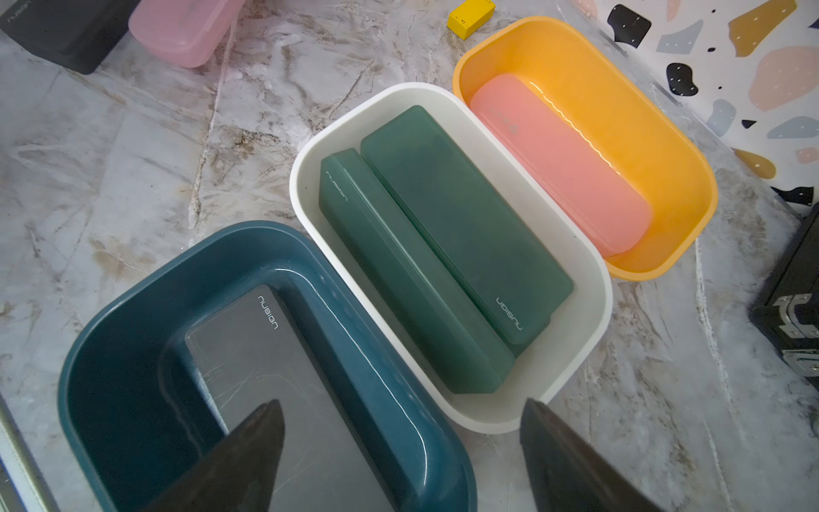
To reach the small yellow block seen at [462, 18], the hand has to go right.
The remaining forward travel before the fingers are even with the orange bin seen at [538, 50] is 30.7 centimeters.
The pink case seen at [180, 29] lies roughly 39.2 centimeters from the fingertips.
